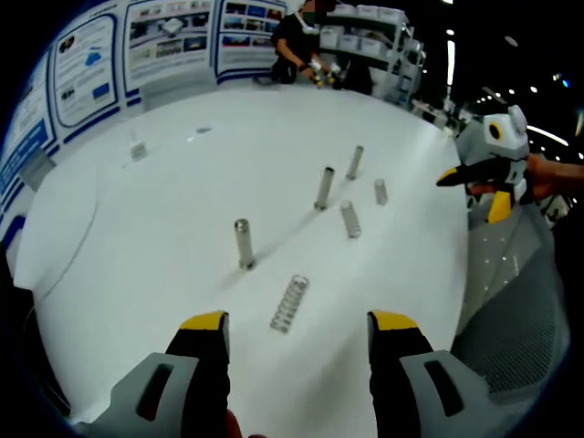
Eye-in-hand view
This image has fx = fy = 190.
<question>Which is closer: pixel (433, 111), pixel (360, 354)?</question>
<answer>pixel (360, 354)</answer>
<question>How far away does pixel (423, 140) sit from the point where this was shot?</question>
<answer>64 centimetres</answer>
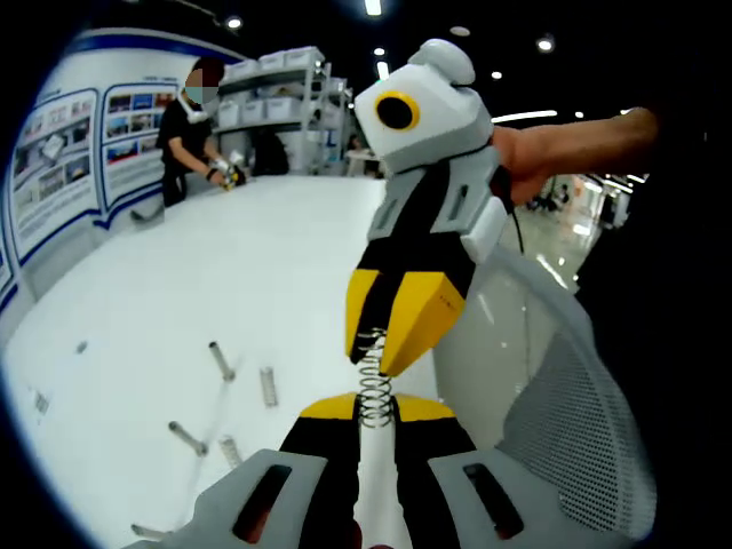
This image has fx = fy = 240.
<question>Which is closer: pixel (498, 353), pixel (524, 371)?</question>
<answer>pixel (524, 371)</answer>
<question>How far away does pixel (368, 452) sit from the point where this was shot?</question>
<answer>19 centimetres</answer>
